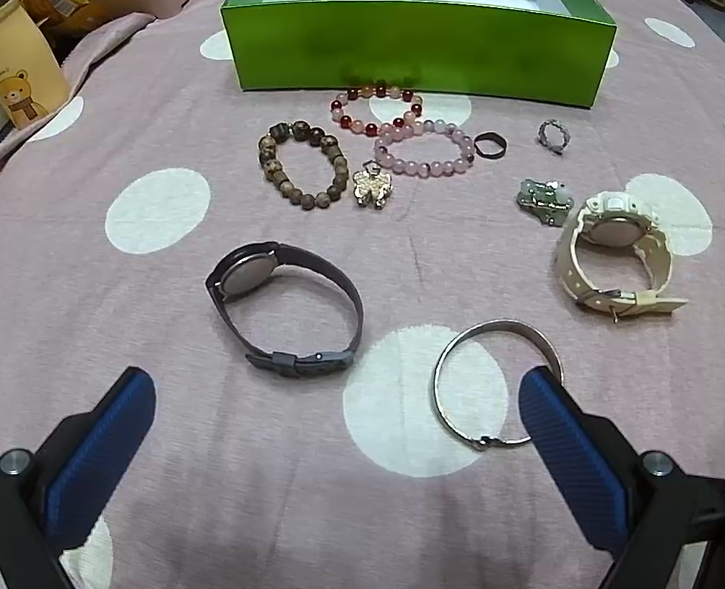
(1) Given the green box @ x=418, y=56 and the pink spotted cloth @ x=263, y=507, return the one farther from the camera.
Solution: The green box.
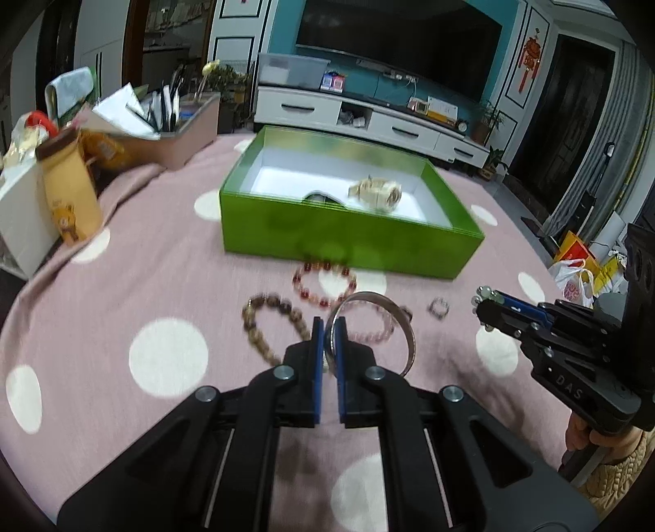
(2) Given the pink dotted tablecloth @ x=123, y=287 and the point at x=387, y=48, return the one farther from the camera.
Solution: The point at x=387, y=48.
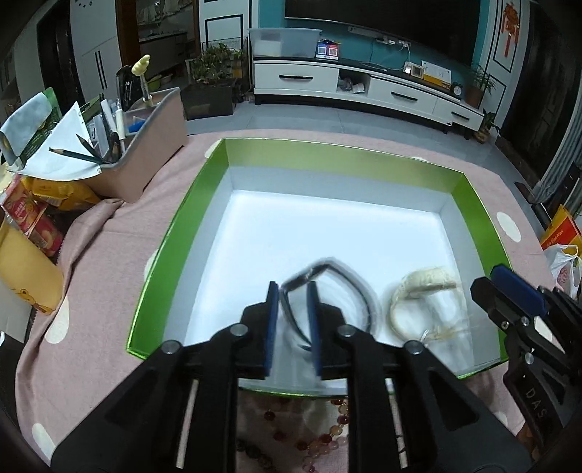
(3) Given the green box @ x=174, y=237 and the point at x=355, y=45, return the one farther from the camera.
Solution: The point at x=355, y=45.
